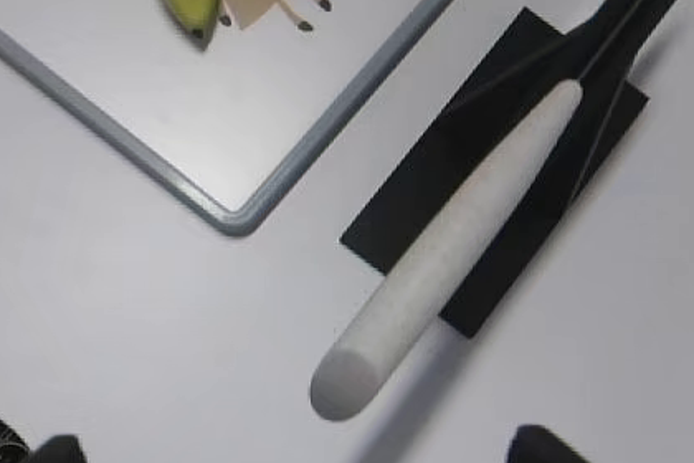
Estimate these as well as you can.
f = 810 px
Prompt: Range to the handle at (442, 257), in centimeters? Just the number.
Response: 23.3

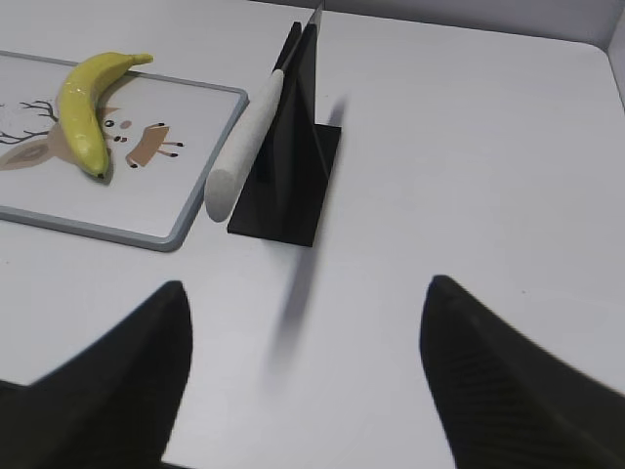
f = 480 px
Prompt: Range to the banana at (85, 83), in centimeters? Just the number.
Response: 48.9

